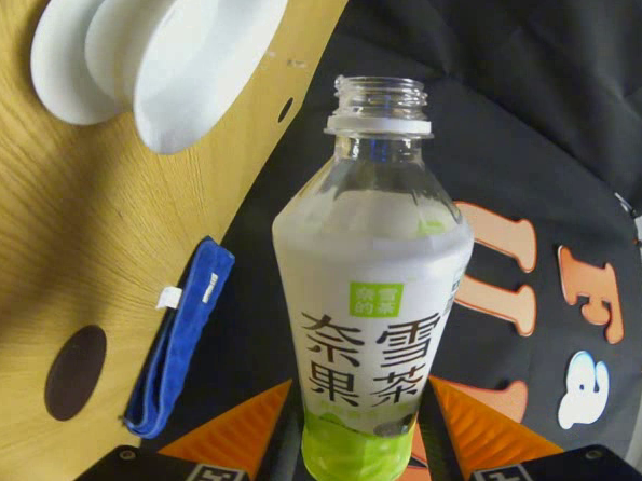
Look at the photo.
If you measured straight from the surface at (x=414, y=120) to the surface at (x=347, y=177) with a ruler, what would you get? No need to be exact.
23 mm
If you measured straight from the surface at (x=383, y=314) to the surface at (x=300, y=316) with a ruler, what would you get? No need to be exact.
24 mm
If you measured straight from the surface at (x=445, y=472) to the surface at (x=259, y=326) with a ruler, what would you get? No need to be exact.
489 mm
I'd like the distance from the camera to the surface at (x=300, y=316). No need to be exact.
91 mm
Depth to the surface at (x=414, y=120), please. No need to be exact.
79 mm
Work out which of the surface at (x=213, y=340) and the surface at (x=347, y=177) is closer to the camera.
the surface at (x=347, y=177)
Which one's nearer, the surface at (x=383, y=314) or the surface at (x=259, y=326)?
the surface at (x=383, y=314)
